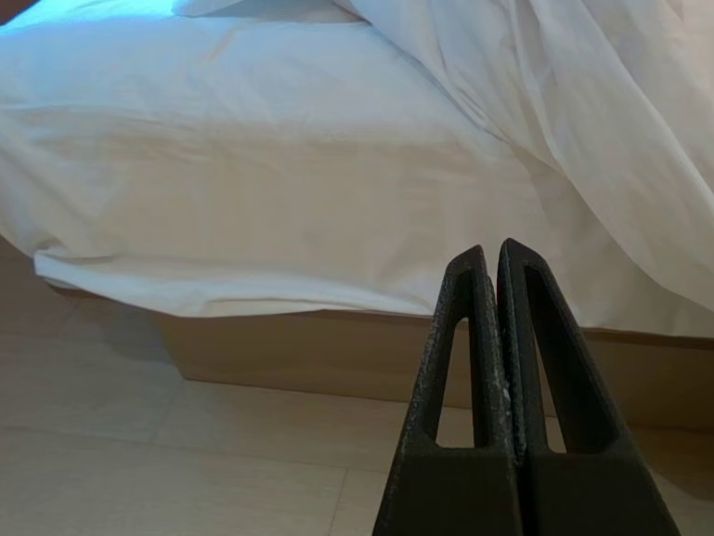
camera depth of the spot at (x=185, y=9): 29.8 in
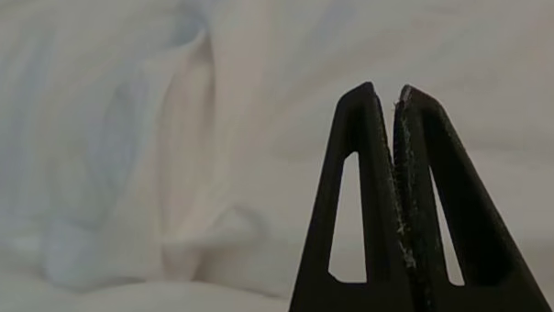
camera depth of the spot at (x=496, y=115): 11.6 in
